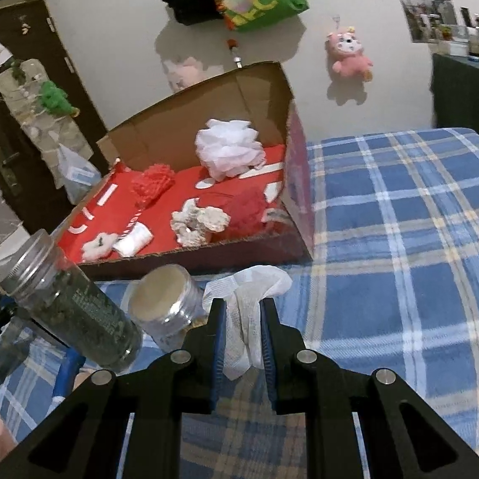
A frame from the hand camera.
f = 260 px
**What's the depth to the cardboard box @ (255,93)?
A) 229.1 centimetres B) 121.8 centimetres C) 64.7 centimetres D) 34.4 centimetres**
D

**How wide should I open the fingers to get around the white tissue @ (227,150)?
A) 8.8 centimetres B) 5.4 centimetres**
A

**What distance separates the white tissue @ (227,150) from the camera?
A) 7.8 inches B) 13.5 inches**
B

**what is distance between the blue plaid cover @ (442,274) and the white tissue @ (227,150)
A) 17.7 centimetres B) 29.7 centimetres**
B

